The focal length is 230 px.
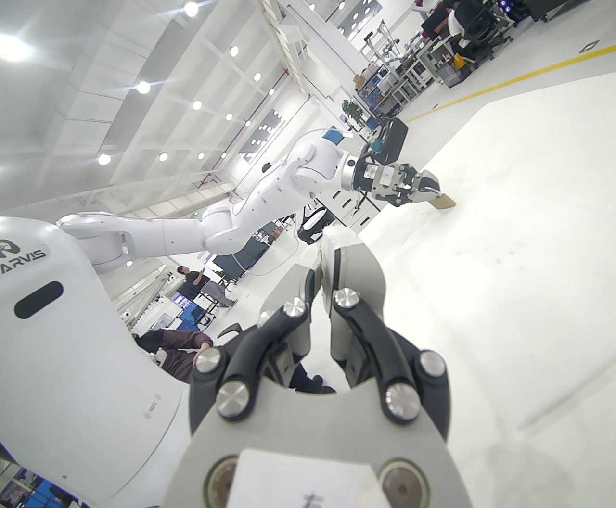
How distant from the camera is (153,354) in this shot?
1217 millimetres

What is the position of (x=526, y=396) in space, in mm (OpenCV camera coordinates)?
(179, 122, 172)

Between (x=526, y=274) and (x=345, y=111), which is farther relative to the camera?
(x=345, y=111)

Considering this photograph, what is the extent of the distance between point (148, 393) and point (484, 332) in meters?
0.489

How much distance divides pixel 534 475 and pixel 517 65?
4.175m

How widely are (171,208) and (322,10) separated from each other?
6090 millimetres

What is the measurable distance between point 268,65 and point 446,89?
415.0 cm

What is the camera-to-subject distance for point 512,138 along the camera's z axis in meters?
0.404

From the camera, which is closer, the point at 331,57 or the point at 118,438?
the point at 118,438

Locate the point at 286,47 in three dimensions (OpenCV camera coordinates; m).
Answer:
(-0.470, -4.385, 4.774)

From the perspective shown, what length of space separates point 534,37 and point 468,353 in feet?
15.737

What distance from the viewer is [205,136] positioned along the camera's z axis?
5661mm

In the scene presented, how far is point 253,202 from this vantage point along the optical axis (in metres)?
0.525

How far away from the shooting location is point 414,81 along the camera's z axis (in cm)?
516.4

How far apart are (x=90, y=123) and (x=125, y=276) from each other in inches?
119.84

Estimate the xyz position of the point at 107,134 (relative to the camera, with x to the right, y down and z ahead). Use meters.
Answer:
(-3.214, -1.802, 3.405)

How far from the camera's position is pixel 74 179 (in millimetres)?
3465

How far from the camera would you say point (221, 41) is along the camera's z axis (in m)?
3.846

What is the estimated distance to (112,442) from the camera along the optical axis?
0.954 ft

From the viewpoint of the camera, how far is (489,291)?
26.0 cm

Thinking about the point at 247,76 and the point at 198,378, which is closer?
the point at 198,378

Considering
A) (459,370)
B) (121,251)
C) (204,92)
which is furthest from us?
(204,92)

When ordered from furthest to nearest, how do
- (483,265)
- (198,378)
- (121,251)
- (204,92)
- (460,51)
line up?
(204,92) → (460,51) → (121,251) → (483,265) → (198,378)
